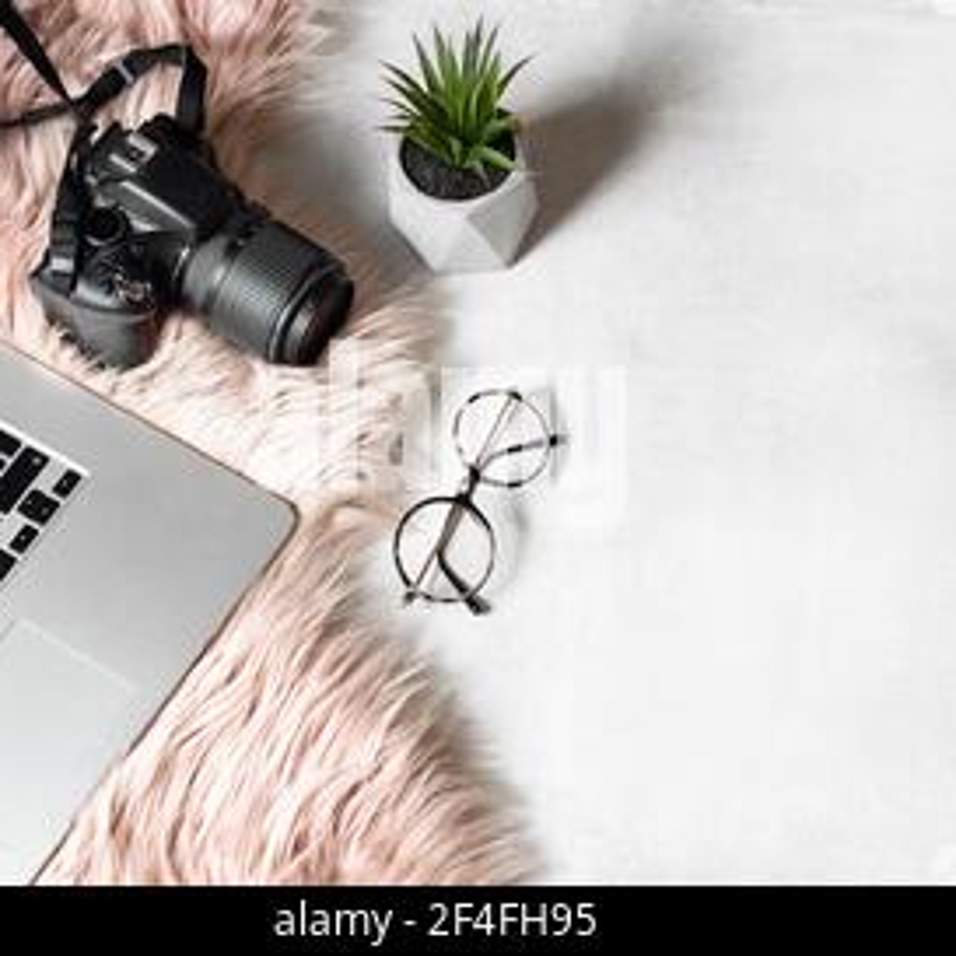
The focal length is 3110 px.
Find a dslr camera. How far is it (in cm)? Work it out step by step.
Pixel: (180, 253)
Edges: (57, 208), (344, 316)
Size in pixels = sqrt((344 - 57)**2 + (316 - 208)**2) = 307 px
True size ~ 16.2 cm
Distance = focal length * true size / size in pixels = 3110 * 16.2 / 307 = 164.1 cm
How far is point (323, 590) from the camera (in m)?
1.64
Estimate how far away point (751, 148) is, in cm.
172.9
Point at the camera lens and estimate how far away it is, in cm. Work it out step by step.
Pixel: (271, 288)
Edges: (194, 253), (341, 323)
Size in pixels = sqrt((341 - 194)**2 + (323 - 253)**2) = 163 px
True size ~ 8.6 cm
Distance = focal length * true size / size in pixels = 3110 * 8.6 / 163 = 164.1 cm
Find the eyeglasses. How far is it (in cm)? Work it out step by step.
Pixel: (456, 520)
Edges: (421, 600), (523, 397)
Size in pixels = sqrt((523 - 421)**2 + (600 - 397)**2) = 227 px
True size ~ 12.1 cm
Distance = focal length * true size / size in pixels = 3110 * 12.1 / 227 = 165.8 cm
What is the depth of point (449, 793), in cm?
161.1
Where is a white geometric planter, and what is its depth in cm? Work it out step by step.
Pixel: (463, 218)
Edges: (390, 215), (534, 218)
Size in pixels = sqrt((534 - 390)**2 + (218 - 215)**2) = 144 px
True size ~ 7.7 cm
Distance = focal length * true size / size in pixels = 3110 * 7.7 / 144 = 166.3 cm
